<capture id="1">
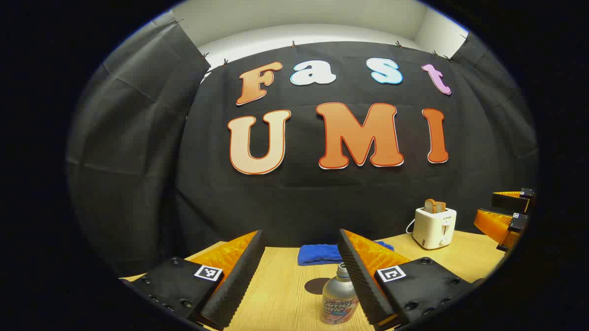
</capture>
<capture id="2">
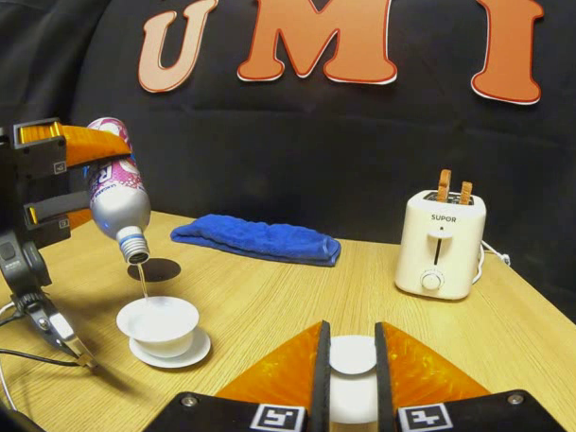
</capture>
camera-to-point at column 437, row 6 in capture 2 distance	40.6cm
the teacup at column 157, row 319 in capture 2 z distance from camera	27.1cm
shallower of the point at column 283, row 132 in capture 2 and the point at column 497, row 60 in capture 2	the point at column 497, row 60 in capture 2
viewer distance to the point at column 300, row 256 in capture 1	48.5cm
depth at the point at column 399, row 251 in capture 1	41.0cm
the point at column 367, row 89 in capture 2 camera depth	54.0cm
